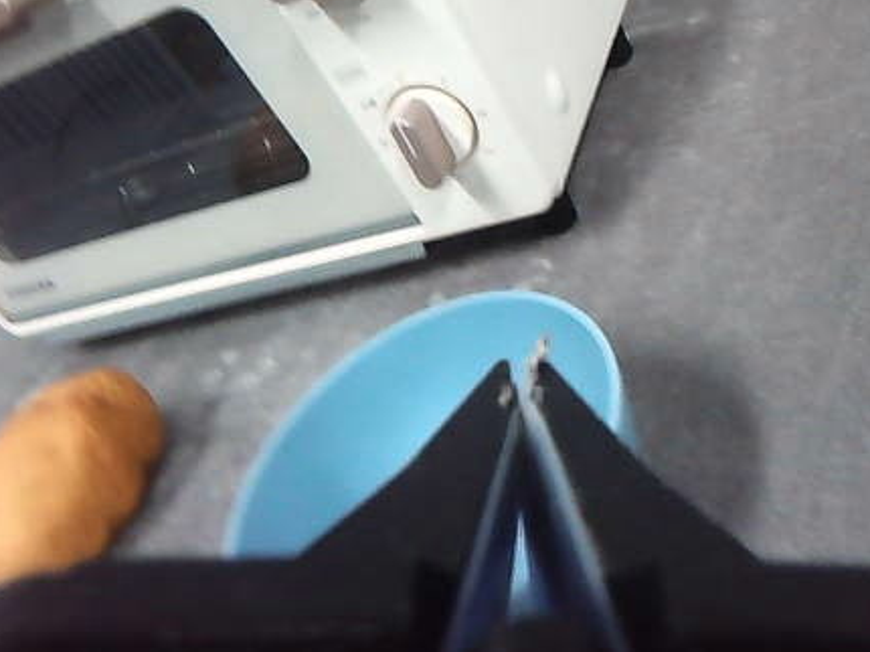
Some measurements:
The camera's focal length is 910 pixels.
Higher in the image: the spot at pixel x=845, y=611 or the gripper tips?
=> the gripper tips
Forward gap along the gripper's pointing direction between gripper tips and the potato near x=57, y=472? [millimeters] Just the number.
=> 182
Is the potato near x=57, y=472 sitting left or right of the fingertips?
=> left
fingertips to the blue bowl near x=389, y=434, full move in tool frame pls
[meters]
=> 0.044 to the left, then 0.107 down, then 0.140 forward
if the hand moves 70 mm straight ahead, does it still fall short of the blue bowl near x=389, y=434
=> yes
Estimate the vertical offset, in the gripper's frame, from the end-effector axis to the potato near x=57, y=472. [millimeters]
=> 154 down
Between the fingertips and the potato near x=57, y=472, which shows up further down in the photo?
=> the potato near x=57, y=472
